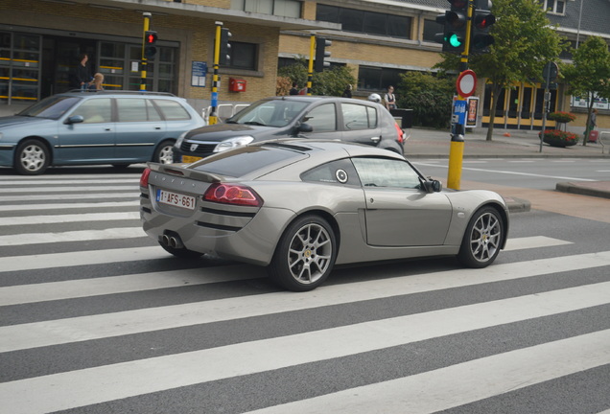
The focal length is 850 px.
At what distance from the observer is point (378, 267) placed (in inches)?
345

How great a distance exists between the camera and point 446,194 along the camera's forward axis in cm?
878

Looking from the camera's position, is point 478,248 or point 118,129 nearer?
point 478,248

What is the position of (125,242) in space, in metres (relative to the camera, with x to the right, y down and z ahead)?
(-1.95, 0.39, 9.23)

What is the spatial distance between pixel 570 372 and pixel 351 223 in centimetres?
265

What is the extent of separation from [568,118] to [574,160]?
16985 millimetres

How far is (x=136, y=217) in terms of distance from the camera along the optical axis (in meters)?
11.1

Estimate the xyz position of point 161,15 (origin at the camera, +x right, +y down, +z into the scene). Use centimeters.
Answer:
(-545, -727, 3234)

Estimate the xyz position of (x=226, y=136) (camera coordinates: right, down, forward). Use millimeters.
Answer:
(-1296, -1168, 14102)

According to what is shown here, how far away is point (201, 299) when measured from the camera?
6898 millimetres

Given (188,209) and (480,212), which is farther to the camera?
(480,212)

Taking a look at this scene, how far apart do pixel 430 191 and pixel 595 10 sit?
191ft

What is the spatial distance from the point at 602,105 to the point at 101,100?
51340mm

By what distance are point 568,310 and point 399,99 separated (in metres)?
42.0

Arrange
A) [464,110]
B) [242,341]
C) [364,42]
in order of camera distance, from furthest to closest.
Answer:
1. [364,42]
2. [464,110]
3. [242,341]

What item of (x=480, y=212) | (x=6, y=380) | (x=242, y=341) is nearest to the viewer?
(x=6, y=380)

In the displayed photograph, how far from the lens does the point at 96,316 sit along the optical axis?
619cm

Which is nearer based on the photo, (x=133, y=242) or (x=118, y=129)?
(x=133, y=242)

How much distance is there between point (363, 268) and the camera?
28.5 feet

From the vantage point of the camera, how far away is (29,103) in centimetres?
3020

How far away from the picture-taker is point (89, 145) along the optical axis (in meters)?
15.8

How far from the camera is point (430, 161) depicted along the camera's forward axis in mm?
26172

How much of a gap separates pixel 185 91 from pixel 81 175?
17.6m
